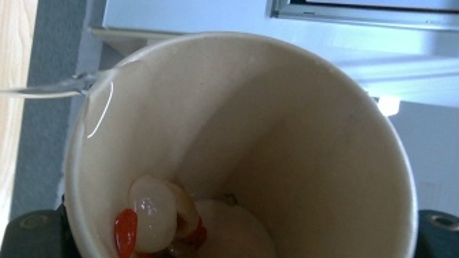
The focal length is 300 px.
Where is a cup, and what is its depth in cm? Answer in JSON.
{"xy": [288, 135], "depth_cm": 10.7}
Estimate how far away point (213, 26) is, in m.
1.417
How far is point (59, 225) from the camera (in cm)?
6.8
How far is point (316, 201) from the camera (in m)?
0.097
